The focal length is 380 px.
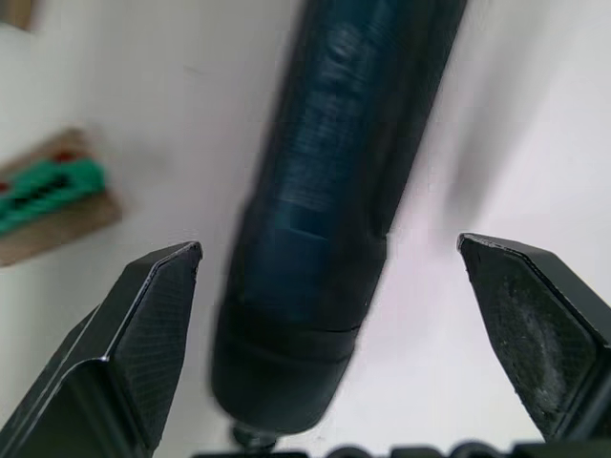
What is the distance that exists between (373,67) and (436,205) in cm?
4.8

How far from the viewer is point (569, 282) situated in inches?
2.65

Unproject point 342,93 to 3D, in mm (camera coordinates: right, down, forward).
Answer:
(8, -28, 79)

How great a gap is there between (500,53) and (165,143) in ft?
0.304

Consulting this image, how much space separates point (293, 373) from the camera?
0.090 meters

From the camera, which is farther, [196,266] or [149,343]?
[196,266]

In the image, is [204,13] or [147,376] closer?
[147,376]

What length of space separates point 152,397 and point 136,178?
0.195 ft

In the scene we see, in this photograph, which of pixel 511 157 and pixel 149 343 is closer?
pixel 149 343

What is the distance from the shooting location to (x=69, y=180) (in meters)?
0.101

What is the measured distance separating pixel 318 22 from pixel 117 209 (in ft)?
0.243

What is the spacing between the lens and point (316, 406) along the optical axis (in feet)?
0.323

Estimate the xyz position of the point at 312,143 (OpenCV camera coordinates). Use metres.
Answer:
(0.002, -0.018, 0.081)

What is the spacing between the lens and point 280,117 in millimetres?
85

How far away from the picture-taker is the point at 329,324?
8.9 centimetres

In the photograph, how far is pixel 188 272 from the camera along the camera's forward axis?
0.096 meters

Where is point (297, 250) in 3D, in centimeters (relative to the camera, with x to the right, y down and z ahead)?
(-0.2, 0.5, 8.4)

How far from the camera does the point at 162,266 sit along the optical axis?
0.080 meters

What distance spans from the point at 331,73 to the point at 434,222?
0.055m

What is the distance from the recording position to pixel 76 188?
0.102 metres
